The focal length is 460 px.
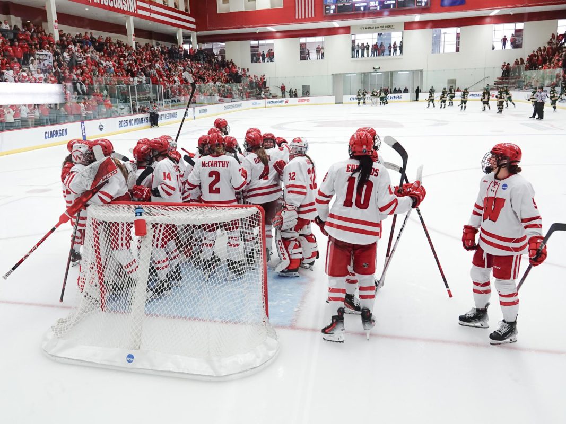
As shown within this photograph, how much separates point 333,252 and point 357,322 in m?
0.61

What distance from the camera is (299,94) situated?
31732 mm

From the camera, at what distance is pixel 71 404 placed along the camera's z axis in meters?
2.32

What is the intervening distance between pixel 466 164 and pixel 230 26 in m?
26.5

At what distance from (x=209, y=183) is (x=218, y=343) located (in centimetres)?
141

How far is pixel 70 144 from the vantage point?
358 cm

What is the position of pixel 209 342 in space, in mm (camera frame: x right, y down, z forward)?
(-435, 770, 2713)

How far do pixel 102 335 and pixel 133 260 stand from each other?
1.68ft

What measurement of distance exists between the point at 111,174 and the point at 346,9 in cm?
2935

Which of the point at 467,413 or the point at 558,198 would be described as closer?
the point at 467,413

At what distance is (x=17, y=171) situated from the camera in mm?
8917

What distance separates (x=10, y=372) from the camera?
2612mm

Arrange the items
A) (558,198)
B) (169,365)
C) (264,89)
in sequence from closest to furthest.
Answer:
(169,365)
(558,198)
(264,89)

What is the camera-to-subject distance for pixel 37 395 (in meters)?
2.40

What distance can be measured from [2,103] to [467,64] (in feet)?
92.7

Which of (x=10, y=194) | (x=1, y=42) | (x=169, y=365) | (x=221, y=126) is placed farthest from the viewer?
(x=1, y=42)

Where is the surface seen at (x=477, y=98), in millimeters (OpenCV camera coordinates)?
(12256, -7183, 28601)

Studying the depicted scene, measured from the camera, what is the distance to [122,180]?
3.27m

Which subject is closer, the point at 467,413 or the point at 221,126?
the point at 467,413

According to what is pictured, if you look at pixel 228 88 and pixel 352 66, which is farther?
pixel 352 66

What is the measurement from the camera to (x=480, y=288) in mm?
2866

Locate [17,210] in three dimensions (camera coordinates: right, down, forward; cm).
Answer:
(-352, -2, 614)

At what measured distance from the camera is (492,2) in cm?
2705
